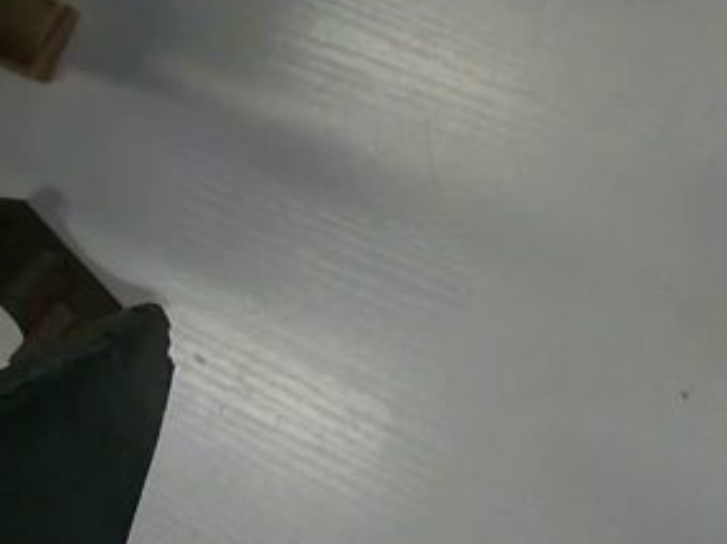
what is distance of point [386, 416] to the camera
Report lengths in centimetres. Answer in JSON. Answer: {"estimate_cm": 33}
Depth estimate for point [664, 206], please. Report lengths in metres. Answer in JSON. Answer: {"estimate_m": 0.30}
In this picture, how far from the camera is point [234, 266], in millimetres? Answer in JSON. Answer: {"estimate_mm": 350}
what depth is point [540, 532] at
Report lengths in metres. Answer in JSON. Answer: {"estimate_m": 0.32}
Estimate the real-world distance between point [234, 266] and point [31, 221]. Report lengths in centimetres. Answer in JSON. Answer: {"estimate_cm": 8}
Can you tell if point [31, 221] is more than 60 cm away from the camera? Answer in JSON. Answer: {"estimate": false}
